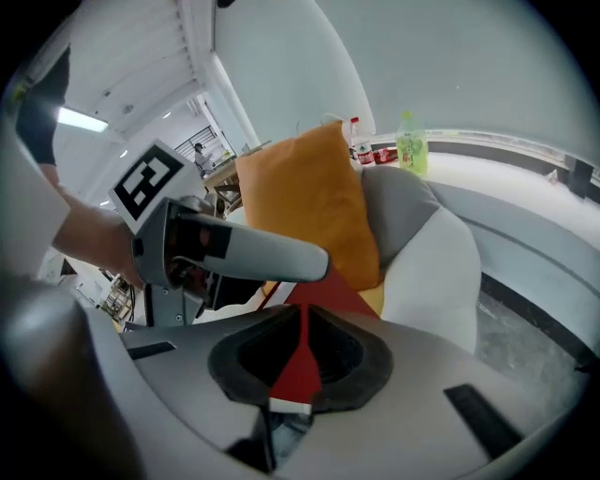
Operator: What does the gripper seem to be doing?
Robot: Holding a red object
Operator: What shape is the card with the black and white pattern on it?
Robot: Square
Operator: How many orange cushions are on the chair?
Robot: There is one orange cushion on the chair.
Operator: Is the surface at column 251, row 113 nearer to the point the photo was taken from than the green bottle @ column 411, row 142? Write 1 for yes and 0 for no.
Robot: 0
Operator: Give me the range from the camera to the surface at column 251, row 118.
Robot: 156.0 cm
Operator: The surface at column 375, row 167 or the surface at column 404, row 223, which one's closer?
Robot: the surface at column 404, row 223
